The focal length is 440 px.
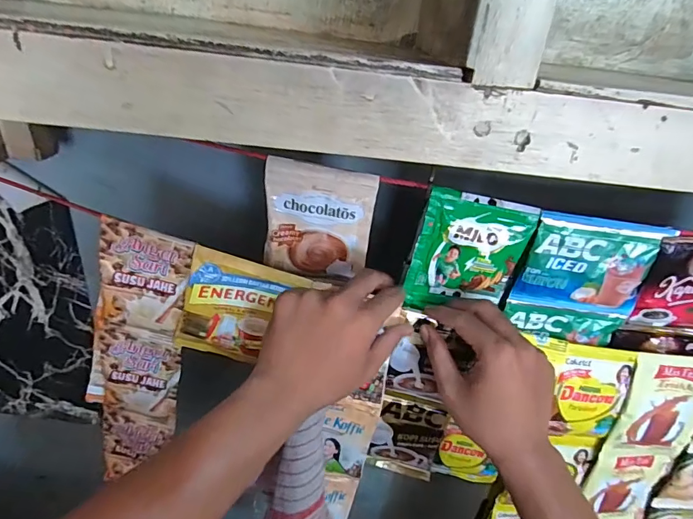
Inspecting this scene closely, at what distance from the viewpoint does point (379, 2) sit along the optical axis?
1.302 feet

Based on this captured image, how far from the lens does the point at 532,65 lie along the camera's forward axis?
0.615 feet

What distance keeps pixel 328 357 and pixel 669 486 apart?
478mm

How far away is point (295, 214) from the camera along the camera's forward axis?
38.9cm

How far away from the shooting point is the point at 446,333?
411 millimetres

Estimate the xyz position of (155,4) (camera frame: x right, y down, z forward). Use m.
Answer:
(-0.170, -0.228, 0.406)

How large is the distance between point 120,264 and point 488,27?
13.80 inches

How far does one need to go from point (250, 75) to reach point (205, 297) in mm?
249

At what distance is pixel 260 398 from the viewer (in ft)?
1.010

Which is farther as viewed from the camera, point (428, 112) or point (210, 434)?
point (210, 434)

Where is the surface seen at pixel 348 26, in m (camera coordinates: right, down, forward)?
(0.003, -0.212, 0.406)

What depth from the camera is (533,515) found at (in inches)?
12.01

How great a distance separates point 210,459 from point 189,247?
17.8 cm

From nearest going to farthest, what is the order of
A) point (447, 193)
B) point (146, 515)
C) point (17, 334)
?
point (146, 515) → point (447, 193) → point (17, 334)

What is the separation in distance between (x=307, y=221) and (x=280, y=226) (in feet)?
0.083

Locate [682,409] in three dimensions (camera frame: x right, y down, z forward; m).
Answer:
(0.342, 0.153, 0.431)

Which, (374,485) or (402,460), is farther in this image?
(374,485)

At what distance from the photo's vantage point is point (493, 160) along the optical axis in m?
0.208

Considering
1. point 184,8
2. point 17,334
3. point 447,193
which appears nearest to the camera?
point 447,193

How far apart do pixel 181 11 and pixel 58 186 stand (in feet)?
0.853

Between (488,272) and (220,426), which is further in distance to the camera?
(488,272)

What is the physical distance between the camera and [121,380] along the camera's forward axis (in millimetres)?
444

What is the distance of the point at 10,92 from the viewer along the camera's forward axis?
0.658ft
